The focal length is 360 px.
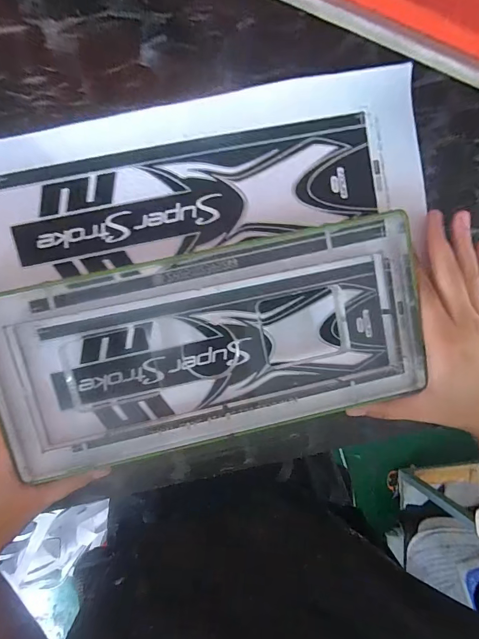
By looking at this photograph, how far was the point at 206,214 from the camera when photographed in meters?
0.283

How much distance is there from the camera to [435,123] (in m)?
0.308

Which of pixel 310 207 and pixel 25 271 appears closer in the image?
pixel 25 271

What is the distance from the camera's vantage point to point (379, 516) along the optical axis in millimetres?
1334

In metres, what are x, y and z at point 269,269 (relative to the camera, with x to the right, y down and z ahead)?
(0.022, -0.034, 0.279)

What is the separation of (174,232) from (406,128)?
191mm

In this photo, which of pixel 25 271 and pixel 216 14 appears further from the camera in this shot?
pixel 216 14

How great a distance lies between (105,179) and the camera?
272 millimetres

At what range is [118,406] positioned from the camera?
0.862ft

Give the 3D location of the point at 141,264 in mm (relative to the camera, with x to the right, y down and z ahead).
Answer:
(-72, -37, 272)

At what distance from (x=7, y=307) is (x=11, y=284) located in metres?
0.017

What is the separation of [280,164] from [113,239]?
13.4 centimetres

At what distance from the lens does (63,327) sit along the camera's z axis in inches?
10.27

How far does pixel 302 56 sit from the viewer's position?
29.6 cm

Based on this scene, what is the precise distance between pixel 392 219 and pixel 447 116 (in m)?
0.090

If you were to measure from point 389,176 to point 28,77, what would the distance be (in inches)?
10.39

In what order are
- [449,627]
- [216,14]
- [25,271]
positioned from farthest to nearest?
[449,627]
[216,14]
[25,271]

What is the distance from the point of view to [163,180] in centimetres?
27.9

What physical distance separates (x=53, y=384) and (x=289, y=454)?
194mm

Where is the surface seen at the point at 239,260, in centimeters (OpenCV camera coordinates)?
(-0.1, -3.9, 27.5)

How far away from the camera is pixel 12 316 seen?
25.1 cm

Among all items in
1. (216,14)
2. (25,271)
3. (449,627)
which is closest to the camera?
(25,271)
